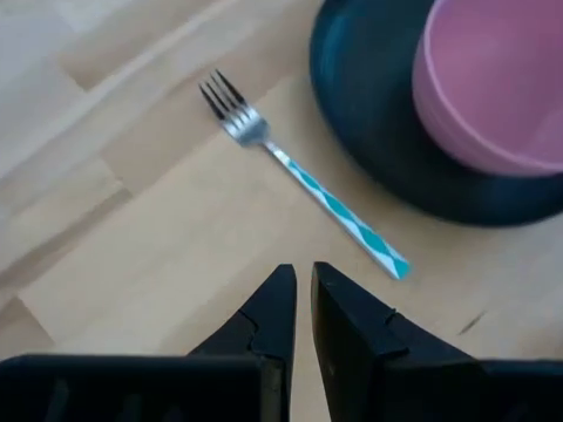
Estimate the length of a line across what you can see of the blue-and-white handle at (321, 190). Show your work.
Physical size: about 14.1 cm
Edges: (274, 143), (406, 275)
Apparent size = sqrt((406 - 274)^2 + (275 - 143)^2) = 187 px
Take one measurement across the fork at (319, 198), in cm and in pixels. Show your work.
Physical size: about 21.5 cm
Edges: (204, 82), (398, 278)
Apparent size = sqrt((398 - 204)^2 + (278 - 82)^2) = 276 px
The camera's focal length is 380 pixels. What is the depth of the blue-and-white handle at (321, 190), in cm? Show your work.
Depth = focal length * physical size / apparent size = 380 * 14.1 / 187 = 28.7 cm
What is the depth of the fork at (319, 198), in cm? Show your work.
Depth = focal length * physical size / apparent size = 380 * 21.5 / 276 = 29.6 cm
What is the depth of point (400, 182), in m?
0.29
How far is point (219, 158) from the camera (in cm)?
29.7
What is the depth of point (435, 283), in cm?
28.6
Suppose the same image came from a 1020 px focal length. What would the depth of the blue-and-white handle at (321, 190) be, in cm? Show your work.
Depth = focal length * physical size / apparent size = 1020 * 14.1 / 187 = 76.9 cm
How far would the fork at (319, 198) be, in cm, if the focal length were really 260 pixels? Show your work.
Depth = focal length * physical size / apparent size = 260 * 21.5 / 276 = 20.3 cm
